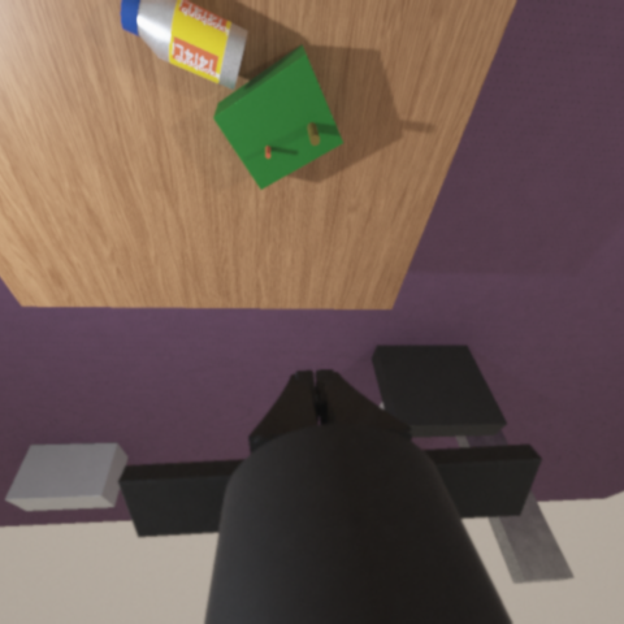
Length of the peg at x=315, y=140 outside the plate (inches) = 1.4
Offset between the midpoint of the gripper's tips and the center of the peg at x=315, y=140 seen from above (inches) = 1.0
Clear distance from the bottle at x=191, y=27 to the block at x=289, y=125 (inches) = 0.2
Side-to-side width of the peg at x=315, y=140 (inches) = 0.4
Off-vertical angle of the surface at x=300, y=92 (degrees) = 90
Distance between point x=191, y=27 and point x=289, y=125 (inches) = 4.3
